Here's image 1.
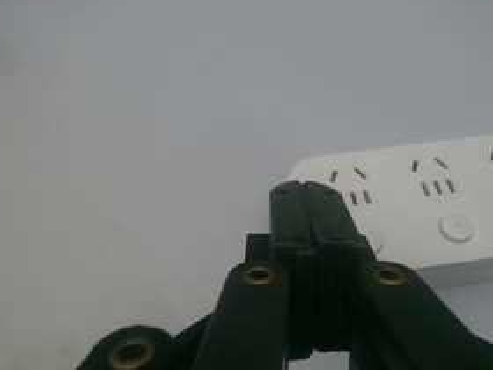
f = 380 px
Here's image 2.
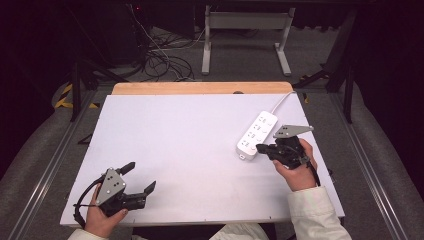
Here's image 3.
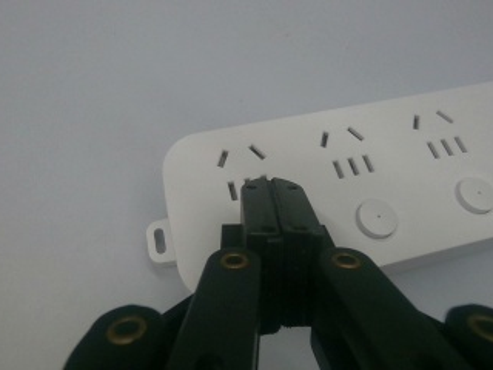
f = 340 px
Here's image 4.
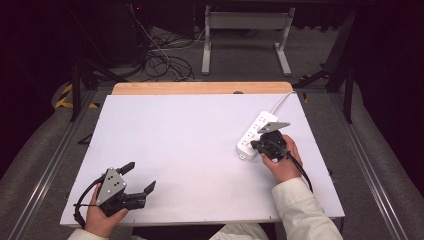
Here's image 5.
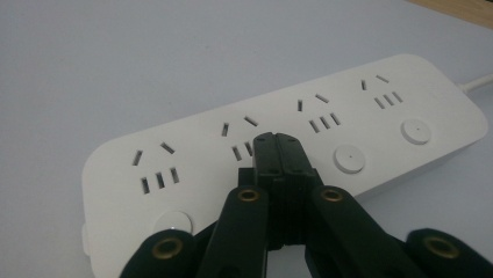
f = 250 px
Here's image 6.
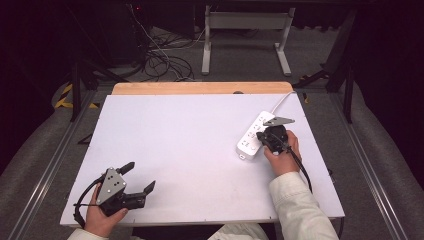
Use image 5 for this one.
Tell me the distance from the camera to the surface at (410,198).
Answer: ~14.4 cm
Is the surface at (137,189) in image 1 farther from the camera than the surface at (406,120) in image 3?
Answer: yes
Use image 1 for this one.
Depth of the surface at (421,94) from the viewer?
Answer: ~25.9 cm
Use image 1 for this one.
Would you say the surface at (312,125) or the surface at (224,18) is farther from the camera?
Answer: the surface at (224,18)
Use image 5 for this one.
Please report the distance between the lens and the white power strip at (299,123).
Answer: ~12.7 cm
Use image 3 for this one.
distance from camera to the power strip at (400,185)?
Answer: ~12.9 cm
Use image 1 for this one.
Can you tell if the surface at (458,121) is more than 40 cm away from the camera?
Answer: no
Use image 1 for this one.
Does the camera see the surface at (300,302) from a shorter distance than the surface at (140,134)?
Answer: yes
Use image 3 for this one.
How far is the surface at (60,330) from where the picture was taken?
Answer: ~12.5 cm
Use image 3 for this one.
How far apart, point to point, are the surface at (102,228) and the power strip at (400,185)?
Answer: ~12.4 cm
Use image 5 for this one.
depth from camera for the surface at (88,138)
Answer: ~15.1 cm
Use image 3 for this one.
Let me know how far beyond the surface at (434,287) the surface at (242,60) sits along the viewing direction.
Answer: ~4.8 cm
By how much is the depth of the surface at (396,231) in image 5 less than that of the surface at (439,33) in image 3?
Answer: 8.2 cm
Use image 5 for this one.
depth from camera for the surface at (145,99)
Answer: ~16.7 cm
